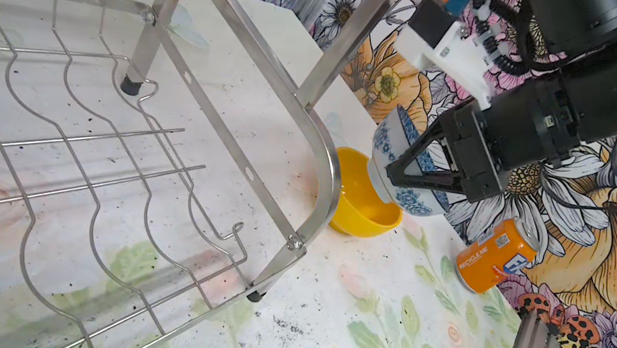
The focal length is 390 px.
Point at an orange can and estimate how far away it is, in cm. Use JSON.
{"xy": [502, 253], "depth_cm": 55.0}
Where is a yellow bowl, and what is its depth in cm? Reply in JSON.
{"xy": [364, 218], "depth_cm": 42.8}
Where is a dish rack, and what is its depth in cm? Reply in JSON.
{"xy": [46, 218], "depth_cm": 26.8}
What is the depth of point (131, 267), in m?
0.287
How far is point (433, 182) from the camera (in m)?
0.339
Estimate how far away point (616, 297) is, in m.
0.643
